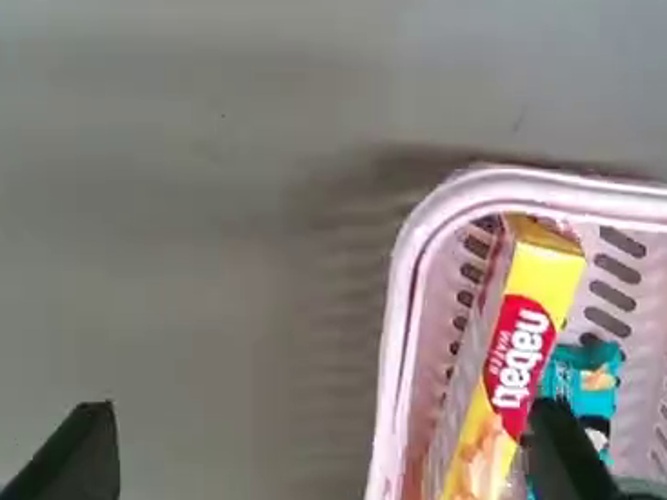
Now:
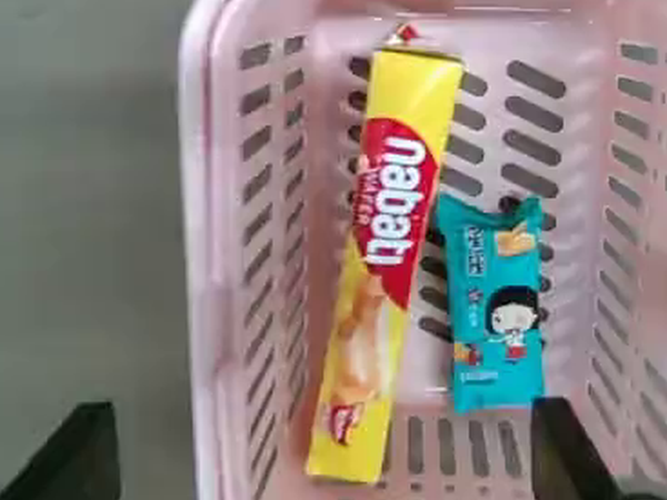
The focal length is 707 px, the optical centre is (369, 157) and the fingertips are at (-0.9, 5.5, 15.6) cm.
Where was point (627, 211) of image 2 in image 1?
out of view
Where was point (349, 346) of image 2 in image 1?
[470, 467]
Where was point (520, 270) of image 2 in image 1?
[599, 402]
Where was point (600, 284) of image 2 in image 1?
[661, 415]
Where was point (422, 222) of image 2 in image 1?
[538, 376]
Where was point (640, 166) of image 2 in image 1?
out of view
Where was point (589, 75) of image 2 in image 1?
out of view
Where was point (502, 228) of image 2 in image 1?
[587, 367]
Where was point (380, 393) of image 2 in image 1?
out of view
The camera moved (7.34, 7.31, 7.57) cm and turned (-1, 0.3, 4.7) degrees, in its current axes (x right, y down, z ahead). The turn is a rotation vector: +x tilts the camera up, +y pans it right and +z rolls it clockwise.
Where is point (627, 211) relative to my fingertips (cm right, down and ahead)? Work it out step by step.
Same point in image 1: out of view, so can't triangulate
Depth ≈ 33.4 cm
Right of the camera = (x - centre x) · depth / focal length = (627 - 369) · 33.4 / 707 = 12.2 cm
Down from the camera = (y - centre y) · depth / focal length = (211 - 157) · 33.4 / 707 = 2.6 cm
Offset = (right, down, depth) - fingertips = (12.2, 2.6, 33.4) - (-0.9, 5.5, 15.6) = (13.1, -2.9, 17.8) cm
If I closed now, would that point be between the fingertips? no
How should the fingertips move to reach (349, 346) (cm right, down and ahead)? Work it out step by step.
Same point in image 1: (470, 467)
Lens distortion: small
Corrected for the turn = (470, 467) rotated by (1, -0.3, -4.7) degrees = (490, 443)
Parallax in x = 490 - 349 = 141 px
Pixels from centre = 490 - 369 = 121 px
Depth = (focal length · move right - pixels from centre · move ahead) / parallax = (707 · 7.34 - 121 · 7.57) / 141 = (5189.38 - 915.97) / 141 = 4273.41 / 141 = 30.3 cm
Right of the camera = (x - centre x) · depth / focal length = (349 - 369) · 30.3 / 707 = -0.9 cm
Down from the camera = (y - centre y) · depth / focal length = (346 - 157) · 30.3 / 707 = 8.1 cm
Offset = (right, down, depth) - fingertips = (-0.9, 8.1, 30.3) - (-0.9, 5.5, 15.6) = (0.0, 2.6, 14.7) cm
If I closed now, would that point be between the fingertips? no
